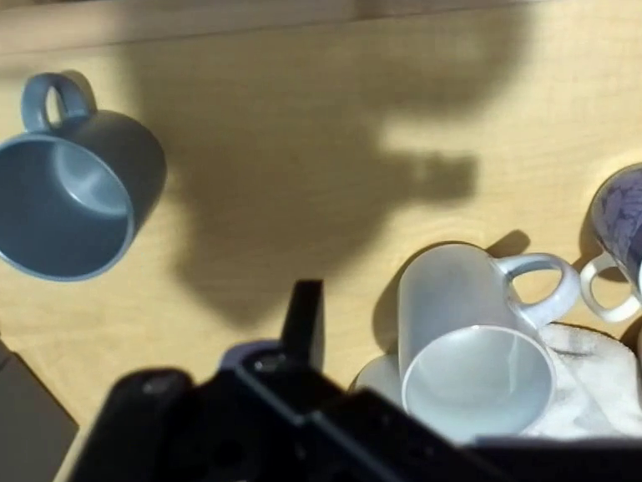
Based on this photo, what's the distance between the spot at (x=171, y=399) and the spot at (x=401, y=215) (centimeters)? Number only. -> 34.9
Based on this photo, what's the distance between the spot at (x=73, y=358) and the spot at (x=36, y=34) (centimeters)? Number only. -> 24.5
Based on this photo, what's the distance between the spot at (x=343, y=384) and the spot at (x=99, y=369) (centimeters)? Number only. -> 19.5
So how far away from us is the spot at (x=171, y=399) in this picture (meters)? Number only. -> 0.106
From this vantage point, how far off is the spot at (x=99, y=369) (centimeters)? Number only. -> 50.7
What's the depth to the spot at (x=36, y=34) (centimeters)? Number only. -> 40.6
